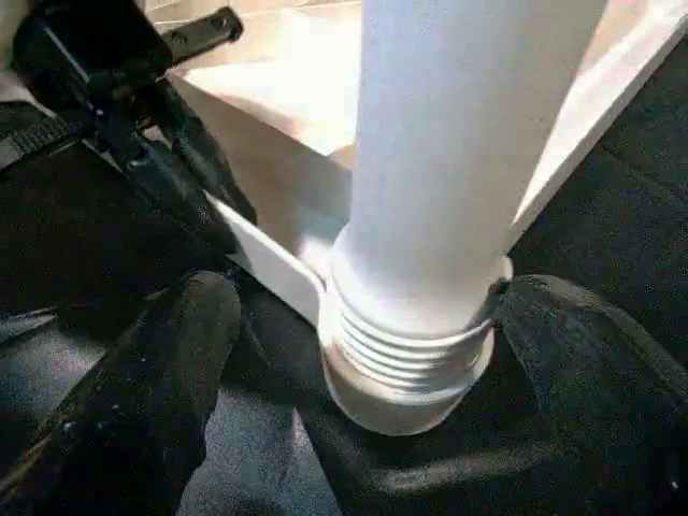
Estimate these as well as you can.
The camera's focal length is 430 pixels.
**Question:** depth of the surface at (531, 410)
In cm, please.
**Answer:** 17.9 cm

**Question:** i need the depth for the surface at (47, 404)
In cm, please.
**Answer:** 16.8 cm

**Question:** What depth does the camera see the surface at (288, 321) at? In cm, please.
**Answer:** 20.2 cm

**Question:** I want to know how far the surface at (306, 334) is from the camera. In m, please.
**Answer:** 0.199 m

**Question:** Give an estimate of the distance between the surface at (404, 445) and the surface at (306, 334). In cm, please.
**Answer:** 6.5 cm

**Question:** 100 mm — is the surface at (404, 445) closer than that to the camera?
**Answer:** Nope

